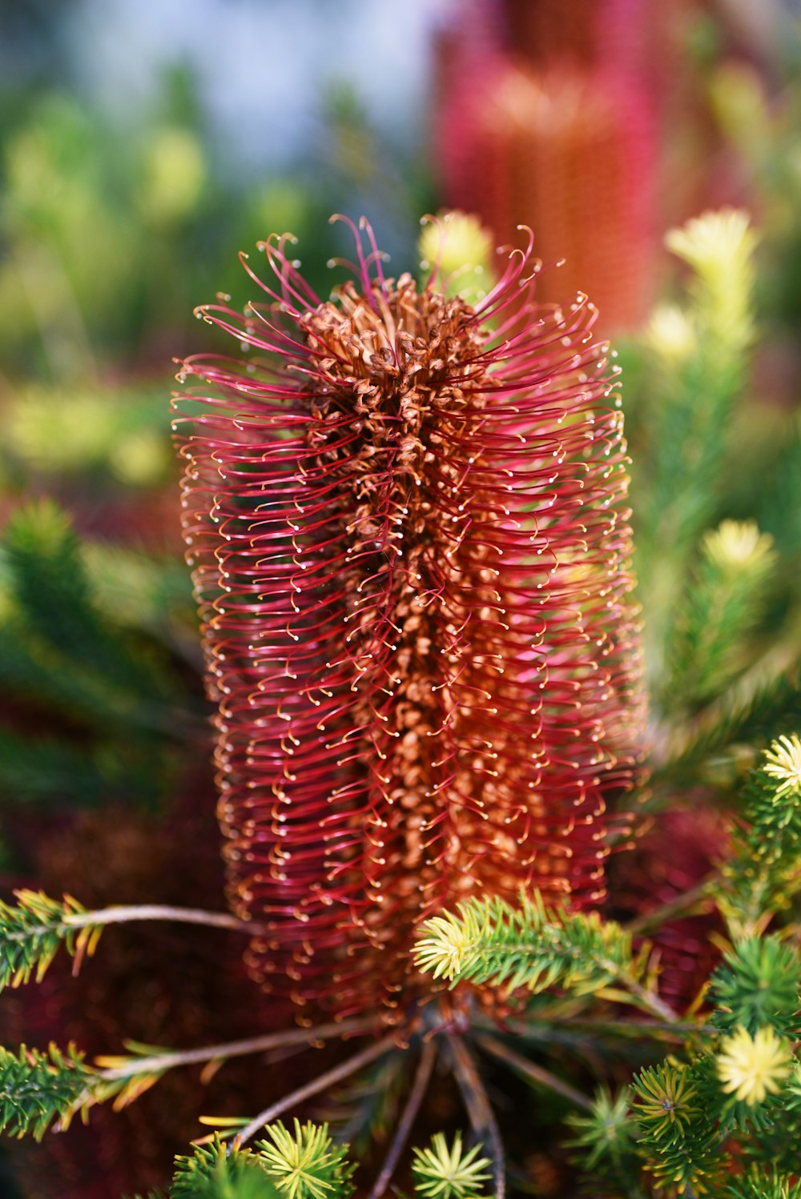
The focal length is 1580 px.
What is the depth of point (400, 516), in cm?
27.1
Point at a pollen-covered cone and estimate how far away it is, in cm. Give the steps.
Pixel: (410, 611)
Endpoints: (368, 233), (404, 1006)
Apparent span = √((404 − 368)² + (1006 − 233)²) = 774 px
Physical span ≈ 14.2 cm
Distance = focal length × physical span ÷ apparent span = 1580 × 14.2 ÷ 774 = 29.0 cm
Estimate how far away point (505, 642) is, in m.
0.284
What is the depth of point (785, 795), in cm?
26.6
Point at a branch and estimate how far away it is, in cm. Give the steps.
Pixel: (316, 1086)
Endpoints: (236, 1138), (393, 1037)
Apparent span = √((393 − 236)² + (1138 − 1037)²) = 187 px
Physical span ≈ 3.5 cm
Distance = focal length × physical span ÷ apparent span = 1580 × 3.5 ÷ 187 = 29.6 cm
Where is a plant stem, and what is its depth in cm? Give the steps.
Pixel: (234, 1049)
Endpoints: (99, 1073), (376, 1023)
Apparent span = √((376 − 99)² + (1073 − 1023)²) = 281 px
Physical span ≈ 5.3 cm
Distance = focal length × physical span ÷ apparent span = 1580 × 5.3 ÷ 281 = 29.8 cm
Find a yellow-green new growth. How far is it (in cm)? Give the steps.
Pixel: (721, 271)
Endpoints: (707, 212), (736, 348)
Apparent span = √((736 − 707)² + (348 − 212)²) = 139 px
Physical span ≈ 3.1 cm
Distance = focal length × physical span ÷ apparent span = 1580 × 3.1 ÷ 139 = 35.2 cm
